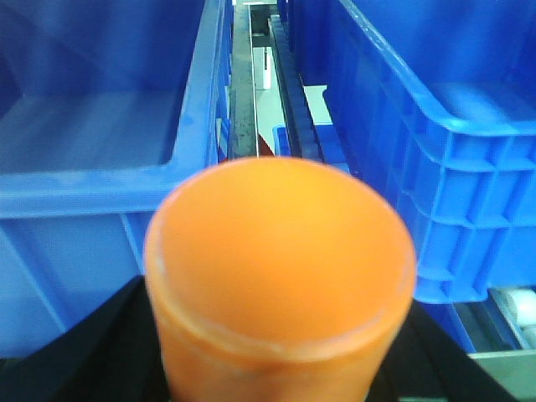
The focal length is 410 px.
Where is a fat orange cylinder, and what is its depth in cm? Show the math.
Location: (280, 252)
Endpoints: (146, 279), (415, 279)
Apparent size = 415 - 146 = 269 px
Actual size: about 4.6 cm
Distance from the camera = focal length * actual size / apparent size = 410 * 4.6 / 269 = 7.0 cm
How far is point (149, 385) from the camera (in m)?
0.08
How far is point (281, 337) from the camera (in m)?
0.06
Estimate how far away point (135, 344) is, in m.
0.08
